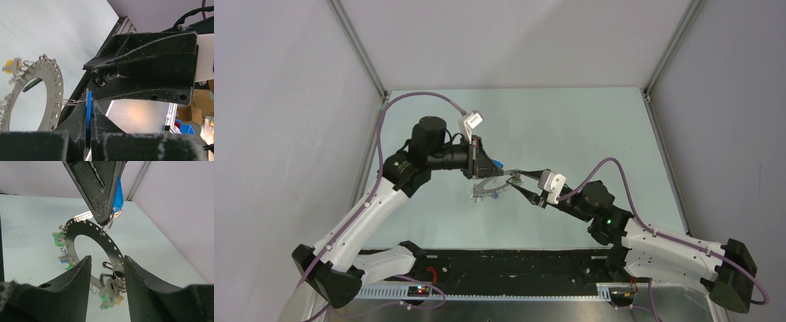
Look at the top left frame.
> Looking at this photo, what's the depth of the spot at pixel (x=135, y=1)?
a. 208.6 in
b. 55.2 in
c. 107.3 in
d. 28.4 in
d.
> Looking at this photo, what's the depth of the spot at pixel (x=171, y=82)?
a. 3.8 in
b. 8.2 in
b.
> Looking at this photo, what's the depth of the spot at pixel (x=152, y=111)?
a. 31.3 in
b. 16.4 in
a.
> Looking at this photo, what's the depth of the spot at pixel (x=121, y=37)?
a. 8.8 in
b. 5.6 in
a.
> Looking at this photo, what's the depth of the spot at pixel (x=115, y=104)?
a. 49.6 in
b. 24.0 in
b.
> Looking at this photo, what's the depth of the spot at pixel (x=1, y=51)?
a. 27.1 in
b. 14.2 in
b.
